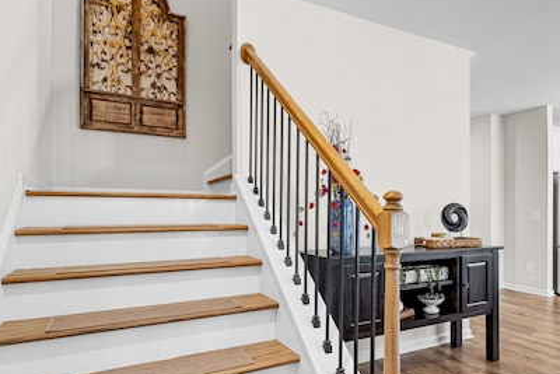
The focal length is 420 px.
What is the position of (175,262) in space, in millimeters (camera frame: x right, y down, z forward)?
(-500, 376, 2159)

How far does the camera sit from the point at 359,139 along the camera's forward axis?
3.22 m

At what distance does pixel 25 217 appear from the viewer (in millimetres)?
2280

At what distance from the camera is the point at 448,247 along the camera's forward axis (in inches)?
115

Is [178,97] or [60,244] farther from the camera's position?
[178,97]

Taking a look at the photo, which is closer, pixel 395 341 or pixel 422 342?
pixel 395 341

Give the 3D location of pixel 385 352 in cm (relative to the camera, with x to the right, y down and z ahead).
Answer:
(34, 53, 130)

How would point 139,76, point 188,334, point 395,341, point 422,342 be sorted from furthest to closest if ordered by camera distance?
point 139,76 > point 422,342 > point 188,334 > point 395,341

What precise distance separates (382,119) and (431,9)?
858 millimetres

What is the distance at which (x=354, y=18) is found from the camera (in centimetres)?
328

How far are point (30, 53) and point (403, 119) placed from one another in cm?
255

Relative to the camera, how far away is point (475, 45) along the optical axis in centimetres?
361

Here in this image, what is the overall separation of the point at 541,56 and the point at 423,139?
58.9 inches

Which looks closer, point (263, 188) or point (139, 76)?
point (263, 188)

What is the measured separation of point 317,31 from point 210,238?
174 centimetres

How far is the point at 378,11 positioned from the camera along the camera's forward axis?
10.4ft

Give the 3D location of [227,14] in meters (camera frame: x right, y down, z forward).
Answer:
(-0.49, -1.68, 4.39)

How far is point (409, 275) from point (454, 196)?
1193 millimetres

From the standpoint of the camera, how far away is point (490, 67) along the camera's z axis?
13.5ft

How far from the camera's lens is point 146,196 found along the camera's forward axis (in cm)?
246

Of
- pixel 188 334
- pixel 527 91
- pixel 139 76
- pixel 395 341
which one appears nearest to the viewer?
pixel 395 341

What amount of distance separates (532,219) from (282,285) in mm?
4926

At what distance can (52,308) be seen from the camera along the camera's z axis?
183 cm
